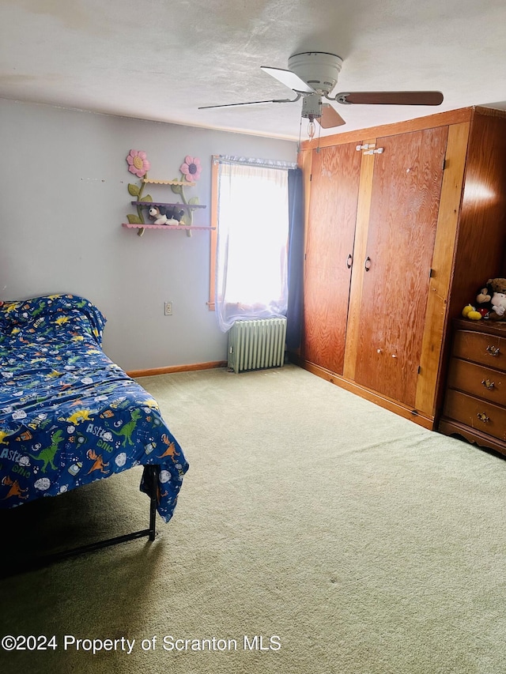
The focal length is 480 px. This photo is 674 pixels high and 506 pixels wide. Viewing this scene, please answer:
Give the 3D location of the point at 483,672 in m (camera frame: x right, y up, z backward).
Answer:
(0.77, -1.12, -1.58)

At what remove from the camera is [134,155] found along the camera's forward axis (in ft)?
12.8

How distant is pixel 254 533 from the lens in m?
2.24

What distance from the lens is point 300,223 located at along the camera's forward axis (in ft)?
15.5

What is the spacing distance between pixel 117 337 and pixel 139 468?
1.64 m

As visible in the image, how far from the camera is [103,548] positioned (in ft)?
6.89

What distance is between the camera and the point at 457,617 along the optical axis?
181 centimetres

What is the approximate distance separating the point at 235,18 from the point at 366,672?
2.38 metres

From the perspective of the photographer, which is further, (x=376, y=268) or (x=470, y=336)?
(x=376, y=268)

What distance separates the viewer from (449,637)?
5.65 feet

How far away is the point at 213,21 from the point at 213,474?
2217 millimetres

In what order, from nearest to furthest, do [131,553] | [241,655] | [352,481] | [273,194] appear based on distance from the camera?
[241,655] < [131,553] < [352,481] < [273,194]

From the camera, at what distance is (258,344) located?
184 inches

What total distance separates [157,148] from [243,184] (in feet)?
2.72

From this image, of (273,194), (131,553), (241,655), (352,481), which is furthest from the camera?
(273,194)

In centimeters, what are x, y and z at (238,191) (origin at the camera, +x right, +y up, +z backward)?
(-13, 134, -439)

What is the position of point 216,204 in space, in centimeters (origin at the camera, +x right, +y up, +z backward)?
(-34, 122, -437)

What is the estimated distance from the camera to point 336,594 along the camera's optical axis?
1.89 meters

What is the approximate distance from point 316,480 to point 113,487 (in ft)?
3.72

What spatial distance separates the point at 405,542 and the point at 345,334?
2.26 meters

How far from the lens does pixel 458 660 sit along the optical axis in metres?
1.63

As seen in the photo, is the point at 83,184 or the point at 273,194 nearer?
the point at 83,184
